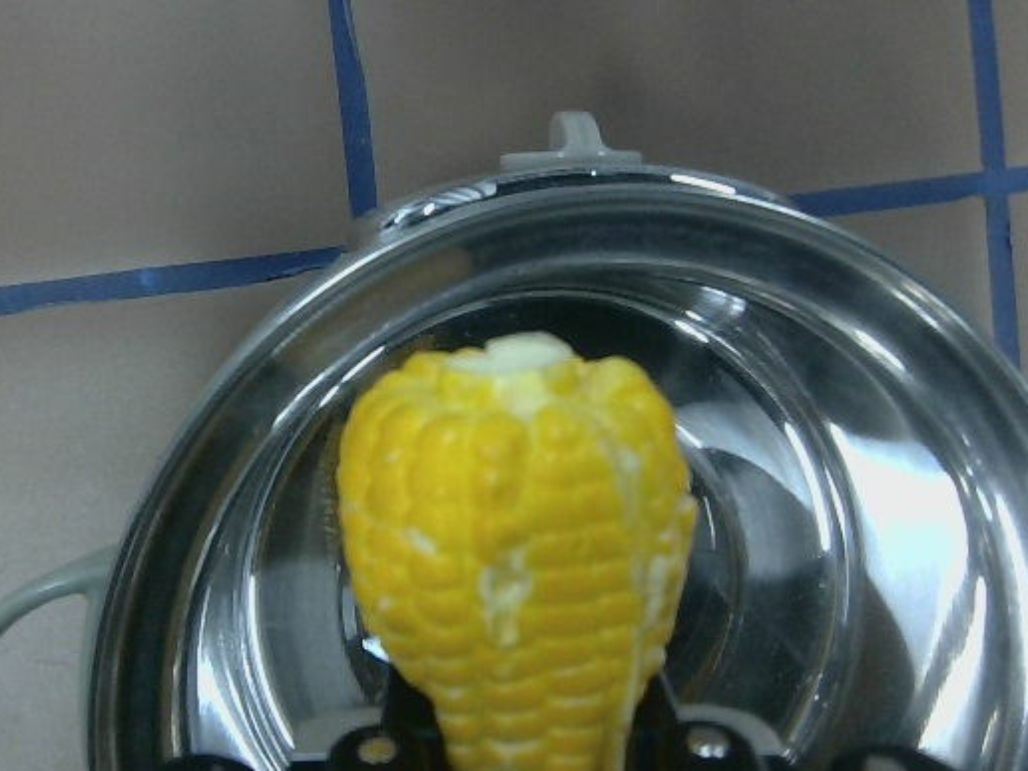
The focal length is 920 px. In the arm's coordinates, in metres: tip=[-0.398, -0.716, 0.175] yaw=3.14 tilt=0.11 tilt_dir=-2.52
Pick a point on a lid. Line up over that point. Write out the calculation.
Lid: at (881, 588)
Going straight down, the gripper lands at: (513, 668)
Offset right in the image: about 0.113 m
Offset up in the image: about -0.015 m (measured parallel to the ground, though from here the point appears above the landing spot)
Image right, in the arm's axes = (cos(yaw), sin(yaw)) = (cos(3.14), sin(3.14)) = (-1.000, 0.002)
Image up, in the arm's axes = (-sin(yaw), cos(yaw)) = (-0.002, -1.000)
Move = offset right * image right + offset up * image up = 0.113 * (-1.000, 0.002) + (-0.015) * (-0.002, -1.000) = (-0.113, 0.015) m
Target = tip + move = (-0.398, -0.716) + (-0.113, 0.015) = (-0.511, -0.701) m
Distance to move = sqrt((-0.113)^2 + 0.015^2) = 0.114 m
Lined up to begin with (within 0.02 m)? 0.114 >= 0.02, so no
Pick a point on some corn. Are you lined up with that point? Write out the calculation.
Corn: at (518, 513)
Going straight down, the gripper lands at: (513, 668)
Offset right in the image: about -0.005 m
Offset up in the image: about 0.035 m
Image right, in the arm's axes = (cos(yaw), sin(yaw)) = (cos(3.14), sin(3.14)) = (-1.000, 0.002)
Image up, in the arm's axes = (-sin(yaw), cos(yaw)) = (-0.002, -1.000)
Move = offset right * image right + offset up * image up = -0.005 * (-1.000, 0.002) + 0.035 * (-0.002, -1.000) = (0.005, -0.035) m
Target = tip + move = (-0.398, -0.716) + (0.005, -0.035) = (-0.393, -0.751) m
Distance to move = sqrt(0.005^2 + (-0.035)^2) = 0.035 m
Lined up (within 0.02 m)? 0.035 >= 0.02, so no
